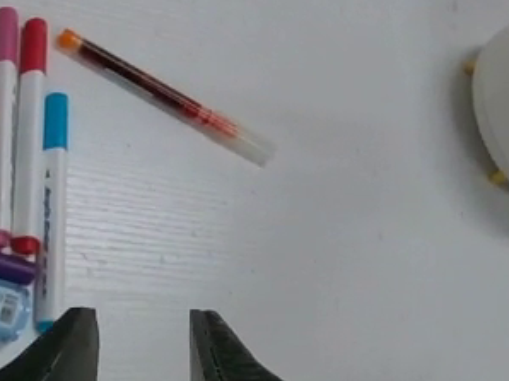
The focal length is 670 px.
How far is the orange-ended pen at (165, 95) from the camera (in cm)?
38.3
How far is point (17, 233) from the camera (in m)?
0.313
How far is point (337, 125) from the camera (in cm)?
43.7
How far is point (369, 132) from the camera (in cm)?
45.1
